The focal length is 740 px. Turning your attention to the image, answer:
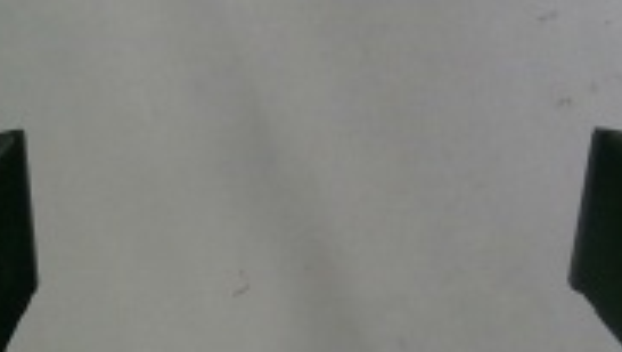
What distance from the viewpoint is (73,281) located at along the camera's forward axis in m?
0.229

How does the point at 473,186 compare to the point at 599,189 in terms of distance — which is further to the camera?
the point at 473,186

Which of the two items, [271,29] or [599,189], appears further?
[271,29]

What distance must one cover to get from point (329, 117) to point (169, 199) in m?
0.056

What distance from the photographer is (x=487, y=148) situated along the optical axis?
24.0cm

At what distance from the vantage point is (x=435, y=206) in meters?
0.240

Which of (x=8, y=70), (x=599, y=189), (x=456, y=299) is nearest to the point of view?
(x=599, y=189)

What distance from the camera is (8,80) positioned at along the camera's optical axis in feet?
0.727

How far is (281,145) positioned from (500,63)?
0.241ft

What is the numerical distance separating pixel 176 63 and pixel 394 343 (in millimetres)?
112

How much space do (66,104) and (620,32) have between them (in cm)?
17.5

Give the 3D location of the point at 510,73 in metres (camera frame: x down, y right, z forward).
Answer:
(-0.033, 0.062, 0.239)

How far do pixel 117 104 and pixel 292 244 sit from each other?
7.0 centimetres

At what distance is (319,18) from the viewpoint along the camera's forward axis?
23.1 cm

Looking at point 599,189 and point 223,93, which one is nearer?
point 599,189

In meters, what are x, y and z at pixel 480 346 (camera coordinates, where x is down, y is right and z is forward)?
(0.054, 0.053, 0.245)

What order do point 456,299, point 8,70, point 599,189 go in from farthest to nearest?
point 456,299, point 8,70, point 599,189

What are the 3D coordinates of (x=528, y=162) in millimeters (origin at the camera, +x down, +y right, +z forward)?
(-5, 67, 242)

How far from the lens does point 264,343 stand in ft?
0.777

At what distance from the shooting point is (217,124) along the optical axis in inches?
9.05

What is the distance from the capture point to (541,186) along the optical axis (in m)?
0.243

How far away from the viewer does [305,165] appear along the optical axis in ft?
0.768

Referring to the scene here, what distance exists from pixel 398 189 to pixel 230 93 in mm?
60
